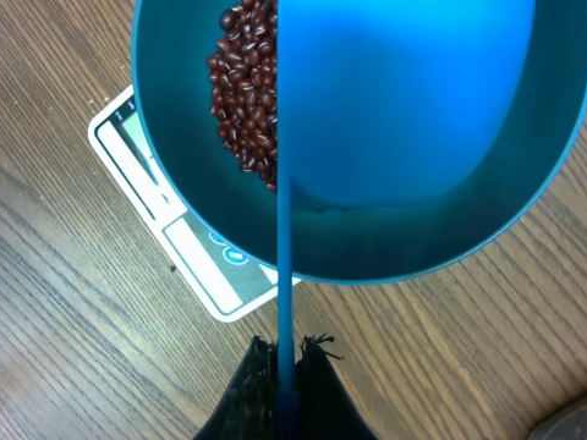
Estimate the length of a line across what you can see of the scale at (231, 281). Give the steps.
True size ≈ 15.2 cm
Edges: (102, 111), (255, 309)
Size in pixels = sqrt((255 - 102)^2 + (309 - 111)^2) = 250 px
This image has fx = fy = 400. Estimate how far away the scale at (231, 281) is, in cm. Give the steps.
Depth = focal length * true size / size in pixels = 400 * 15.2 / 250 = 24.3 cm
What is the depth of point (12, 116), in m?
0.259
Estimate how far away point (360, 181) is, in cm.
18.4
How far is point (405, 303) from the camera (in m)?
0.255
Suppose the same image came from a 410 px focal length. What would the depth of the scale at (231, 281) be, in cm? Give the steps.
Depth = focal length * true size / size in pixels = 410 * 15.2 / 250 = 24.9 cm
